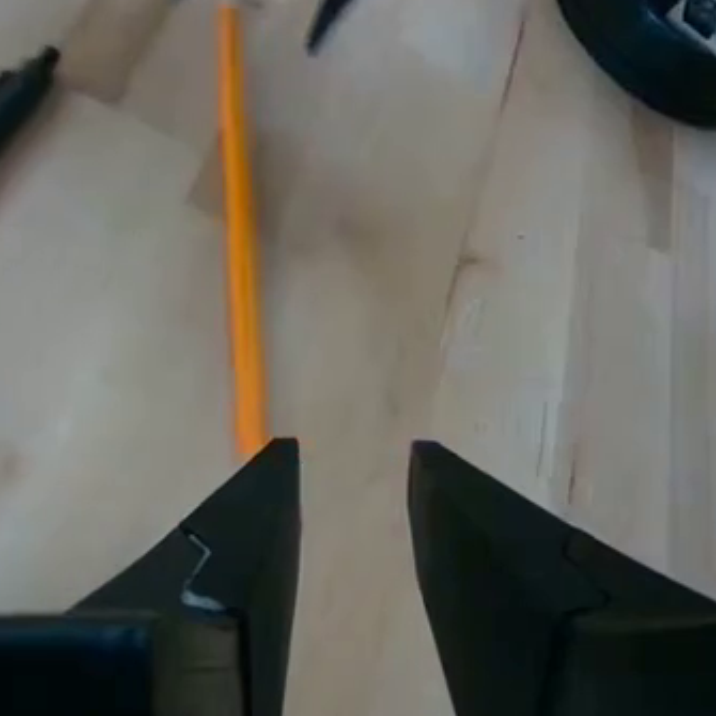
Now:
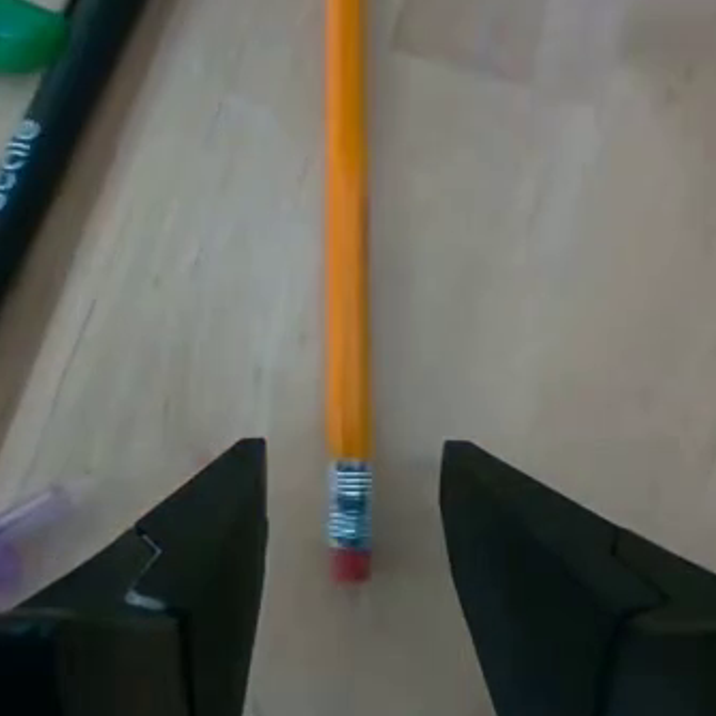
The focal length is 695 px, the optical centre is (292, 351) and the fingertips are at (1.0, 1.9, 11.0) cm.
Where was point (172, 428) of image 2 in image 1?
out of view
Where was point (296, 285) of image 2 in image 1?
[102, 346]
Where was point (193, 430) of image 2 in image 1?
[3, 437]
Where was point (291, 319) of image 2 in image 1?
[99, 369]
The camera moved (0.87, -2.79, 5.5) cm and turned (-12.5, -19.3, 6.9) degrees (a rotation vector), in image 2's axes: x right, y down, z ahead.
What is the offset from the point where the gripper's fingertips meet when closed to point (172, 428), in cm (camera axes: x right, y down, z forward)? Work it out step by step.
Same point in image 1: out of view, so can't triangulate
Depth ≈ 12.7 cm
Right of the camera = (x - centre x) * depth / focal length = (172 - 292) * 12.7 / 695 = -2.2 cm
Down from the camera = (y - centre y) * depth / focal length = (428 - 351) * 12.7 / 695 = 1.4 cm
Offset = (right, down, depth) - fingertips = (-2.2, 1.4, 12.7) - (1.0, 1.9, 11.0) = (-3.2, -0.5, 1.7) cm
Would closing now pinch that exact spot? no
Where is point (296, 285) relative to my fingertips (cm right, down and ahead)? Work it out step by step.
Same point in image 1: (102, 346)
Lens distortion: small
Corrected for the turn = (102, 346) rotated by (12.5, 19.3, -6.9) degrees = (331, 202)
Shift in y = 202 - 285 = -83 px
Pixels from centre = 202 - 351 = -149 px
Depth = (focal length * move down - pixels from centre * move ahead) / shift = (695 * (-2.79) - (-149) * 5.5) / (-83) = (-1939.05 - (-819.5)) / (-83) = -1119.55 / (-83) = 13.5 cm
Right of the camera = (x - centre x) * depth / focal length = (296 - 292) * 13.5 / 695 = 0.1 cm
Down from the camera = (y - centre y) * depth / focal length = (285 - 351) * 13.5 / 695 = -1.3 cm
Offset = (right, down, depth) - fingertips = (0.1, -1.3, 13.5) - (1.0, 1.9, 11.0) = (-0.9, -3.2, 2.5) cm
Would closing now pinch that exact spot? no
